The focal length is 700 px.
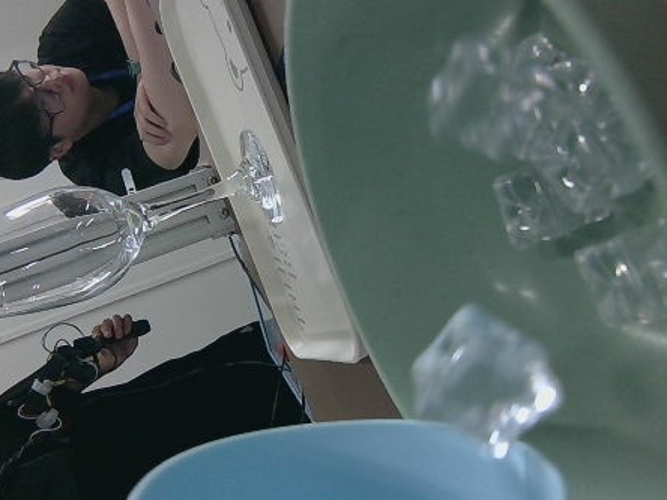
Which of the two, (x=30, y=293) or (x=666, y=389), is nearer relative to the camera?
(x=666, y=389)

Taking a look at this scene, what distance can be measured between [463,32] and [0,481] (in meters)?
1.217

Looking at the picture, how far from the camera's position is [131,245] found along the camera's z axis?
1.499ft

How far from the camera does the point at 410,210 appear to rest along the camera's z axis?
194 millimetres

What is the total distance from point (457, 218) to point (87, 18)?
4.627 ft

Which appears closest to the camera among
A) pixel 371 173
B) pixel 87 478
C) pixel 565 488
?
pixel 565 488

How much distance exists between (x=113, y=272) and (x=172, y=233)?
0.202m

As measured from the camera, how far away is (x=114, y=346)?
4.627ft

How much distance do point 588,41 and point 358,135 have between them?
0.101m

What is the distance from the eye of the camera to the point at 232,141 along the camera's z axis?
55.5cm

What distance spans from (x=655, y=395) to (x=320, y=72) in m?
0.107

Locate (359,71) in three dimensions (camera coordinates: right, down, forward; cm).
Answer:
(0.6, -4.4, 17.4)

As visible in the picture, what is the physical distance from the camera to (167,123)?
1.281 m

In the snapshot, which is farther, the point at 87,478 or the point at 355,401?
the point at 87,478

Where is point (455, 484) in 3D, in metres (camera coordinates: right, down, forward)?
(0.030, 0.057, 0.171)

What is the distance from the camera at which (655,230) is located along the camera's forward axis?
149mm

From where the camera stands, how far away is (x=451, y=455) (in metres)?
0.174

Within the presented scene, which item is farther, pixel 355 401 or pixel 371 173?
pixel 355 401

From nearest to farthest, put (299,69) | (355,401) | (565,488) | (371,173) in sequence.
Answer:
1. (565,488)
2. (299,69)
3. (371,173)
4. (355,401)

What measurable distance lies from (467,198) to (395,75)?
1.55 inches

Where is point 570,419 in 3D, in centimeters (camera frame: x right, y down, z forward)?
(5.7, 4.1, 17.2)

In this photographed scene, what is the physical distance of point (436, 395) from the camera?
0.185 m

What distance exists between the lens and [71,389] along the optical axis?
50.24 inches
